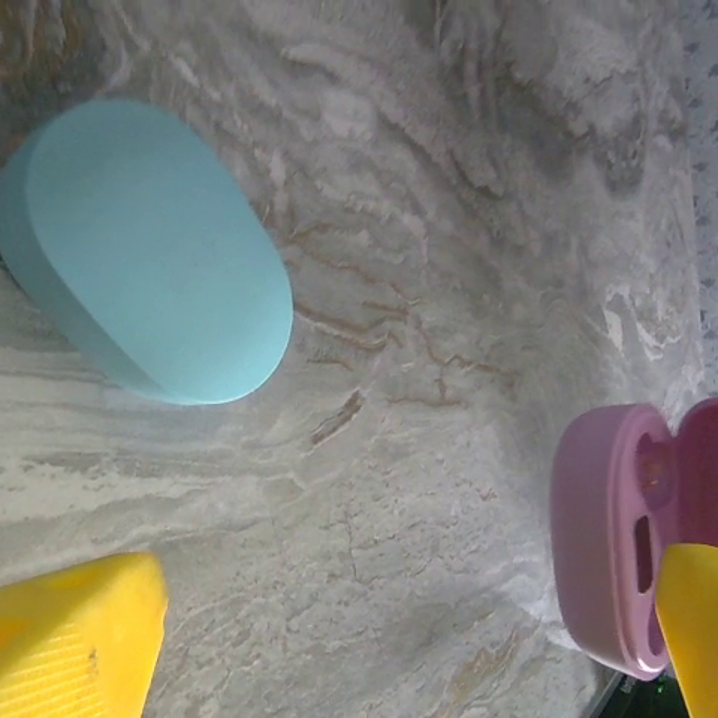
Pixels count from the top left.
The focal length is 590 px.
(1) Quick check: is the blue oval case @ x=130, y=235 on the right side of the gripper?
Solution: Nope
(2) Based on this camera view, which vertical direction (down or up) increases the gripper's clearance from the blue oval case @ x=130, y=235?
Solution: Down
